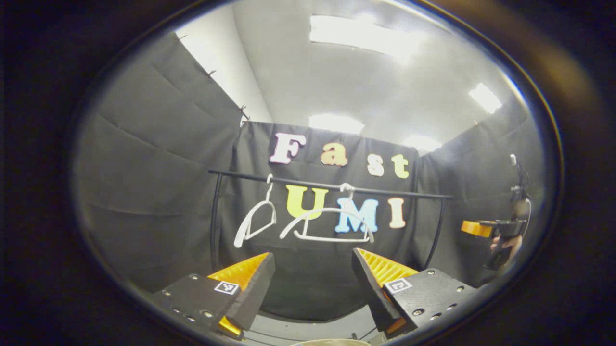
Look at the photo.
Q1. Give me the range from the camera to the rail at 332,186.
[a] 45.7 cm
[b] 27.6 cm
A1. [a]

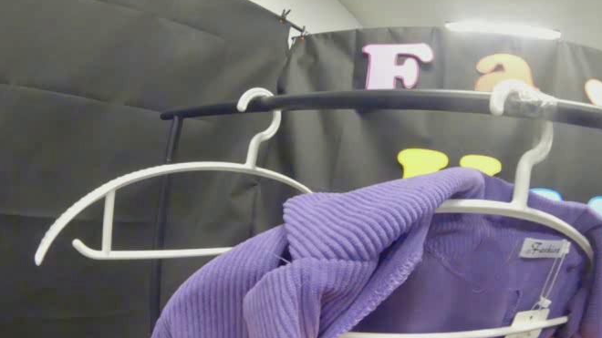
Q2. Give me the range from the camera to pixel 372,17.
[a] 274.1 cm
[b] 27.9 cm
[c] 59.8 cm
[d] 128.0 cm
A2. [a]

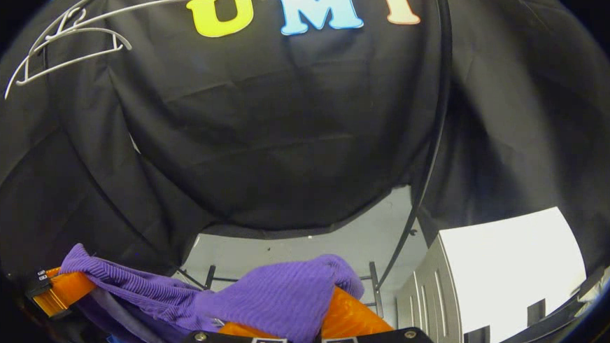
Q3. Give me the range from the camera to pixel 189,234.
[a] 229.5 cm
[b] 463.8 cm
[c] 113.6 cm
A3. [c]

